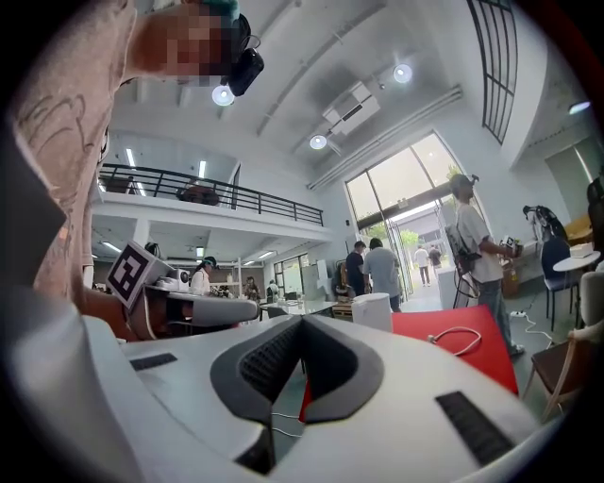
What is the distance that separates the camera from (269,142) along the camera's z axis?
3844 mm

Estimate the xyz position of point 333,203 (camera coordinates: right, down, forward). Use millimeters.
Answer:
(996, -1212, 4363)

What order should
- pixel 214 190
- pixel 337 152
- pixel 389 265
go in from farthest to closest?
1. pixel 337 152
2. pixel 214 190
3. pixel 389 265

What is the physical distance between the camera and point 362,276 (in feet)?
6.84

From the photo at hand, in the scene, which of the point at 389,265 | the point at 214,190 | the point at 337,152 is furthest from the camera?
the point at 337,152

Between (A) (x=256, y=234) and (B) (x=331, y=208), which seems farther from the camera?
(B) (x=331, y=208)

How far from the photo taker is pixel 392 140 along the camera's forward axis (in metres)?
2.94

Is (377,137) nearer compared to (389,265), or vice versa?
(389,265)

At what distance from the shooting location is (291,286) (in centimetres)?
535.6

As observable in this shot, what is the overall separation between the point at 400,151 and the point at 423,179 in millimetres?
1081

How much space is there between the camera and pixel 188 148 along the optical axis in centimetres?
302.7

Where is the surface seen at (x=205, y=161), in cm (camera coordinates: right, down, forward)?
(-297.6, -245.8, 355.3)

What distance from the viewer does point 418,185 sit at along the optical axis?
110.06 inches

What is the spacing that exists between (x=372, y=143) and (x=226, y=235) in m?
4.33

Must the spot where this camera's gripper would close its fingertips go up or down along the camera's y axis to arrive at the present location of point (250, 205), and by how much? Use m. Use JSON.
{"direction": "up", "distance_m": 0.967}

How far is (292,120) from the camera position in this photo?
3.25 meters

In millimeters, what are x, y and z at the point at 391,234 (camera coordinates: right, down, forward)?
(2343, -188, 3395)

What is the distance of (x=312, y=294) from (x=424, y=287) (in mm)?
2947

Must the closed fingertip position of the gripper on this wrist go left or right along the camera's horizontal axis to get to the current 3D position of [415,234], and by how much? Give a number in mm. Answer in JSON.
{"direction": "right", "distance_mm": 2849}

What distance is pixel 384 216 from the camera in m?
3.47

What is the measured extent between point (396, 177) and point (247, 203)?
397.9cm

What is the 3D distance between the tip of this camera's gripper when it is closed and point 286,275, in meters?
5.63

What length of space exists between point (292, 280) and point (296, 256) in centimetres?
98.0

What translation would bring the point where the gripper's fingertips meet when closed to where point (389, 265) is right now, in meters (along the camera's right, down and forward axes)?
(1.227, 0.283, 1.695)

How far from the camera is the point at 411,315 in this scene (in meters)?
0.64

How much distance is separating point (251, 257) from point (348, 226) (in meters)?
3.54

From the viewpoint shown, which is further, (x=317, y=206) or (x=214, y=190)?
(x=317, y=206)
